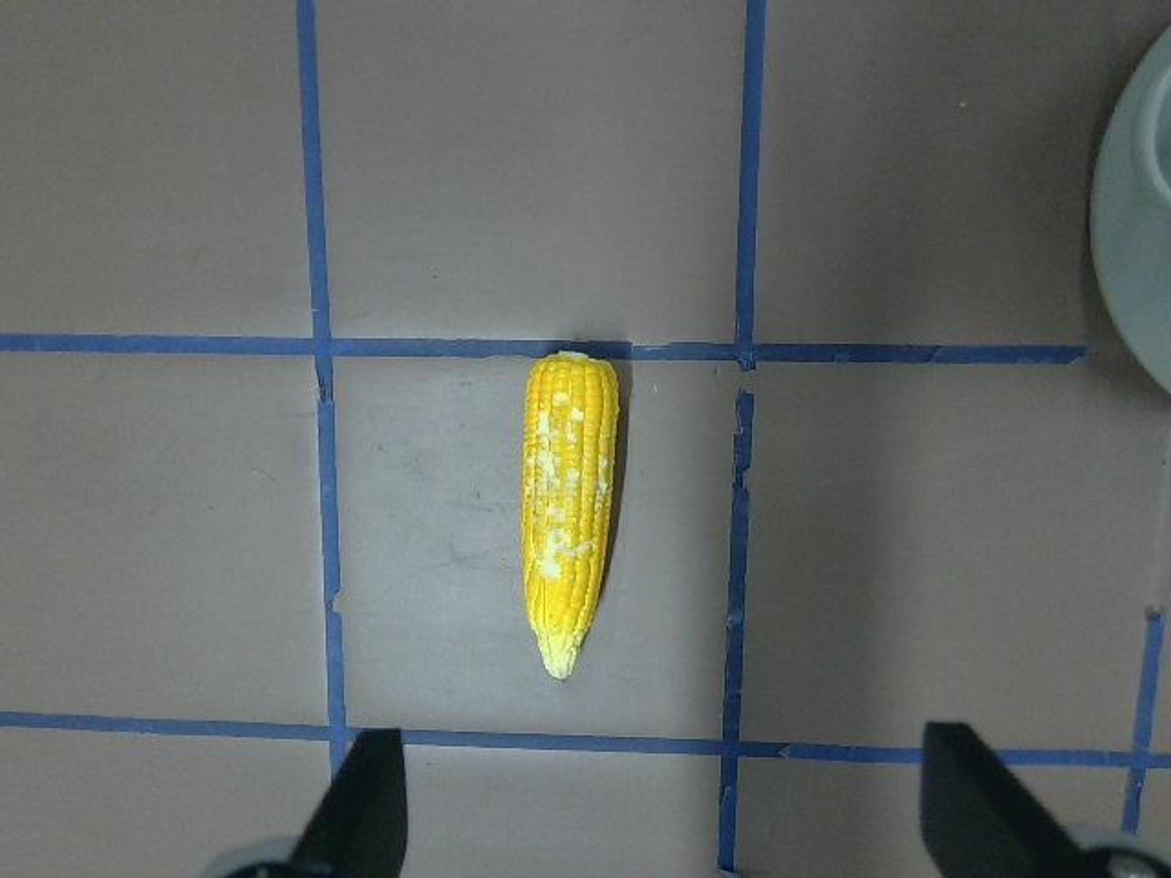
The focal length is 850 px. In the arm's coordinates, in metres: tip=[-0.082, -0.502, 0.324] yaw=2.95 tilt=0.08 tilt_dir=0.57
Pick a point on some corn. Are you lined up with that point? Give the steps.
Corn: at (571, 401)
Spot straight below the gripper: (644, 450)
Error right in the image ≈ -0.037 m
Error up in the image ≈ 0.035 m
Image right, in the arm's axes = (cos(yaw), sin(yaw)) = (cos(2.95), sin(2.95)) = (-0.982, 0.190)
Image up, in the arm's axes = (-sin(yaw), cos(yaw)) = (-0.190, -0.982)
Move = error right × image right + error up × image up = -0.037 × (-0.982, 0.190) + 0.035 × (-0.190, -0.982) = (0.030, -0.041) m
New position = tip + move = (-0.082, -0.502) + (0.030, -0.041) = (-0.052, -0.543) m
Length of the move = √(0.030² + (-0.041)²) = 0.051 m
Lined up (within 0.02 m)? 0.051 ≥ 0.02, so no
